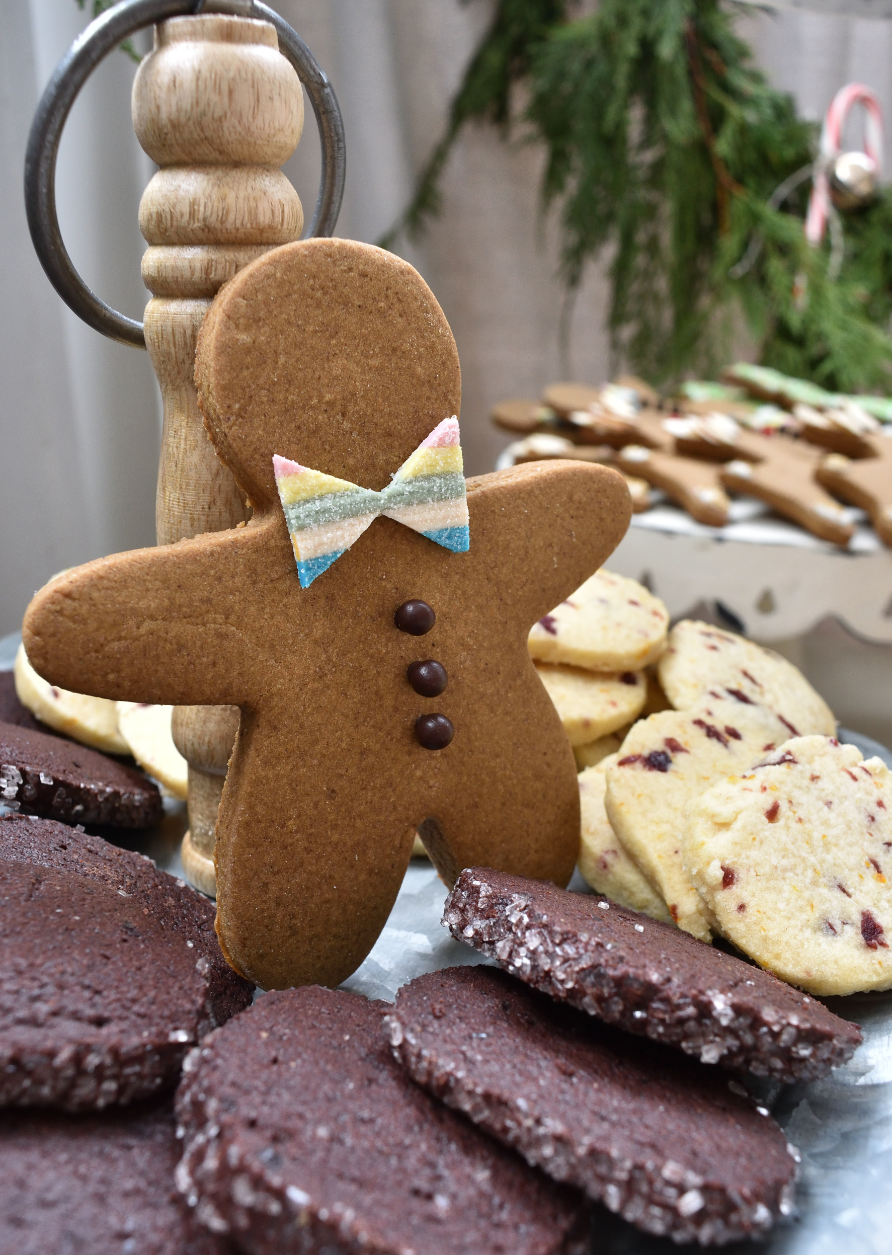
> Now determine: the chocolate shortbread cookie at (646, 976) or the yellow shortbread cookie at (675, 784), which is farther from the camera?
the yellow shortbread cookie
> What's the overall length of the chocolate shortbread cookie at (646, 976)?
approx. 0.064 m
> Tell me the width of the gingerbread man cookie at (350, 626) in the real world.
approx. 0.095 m
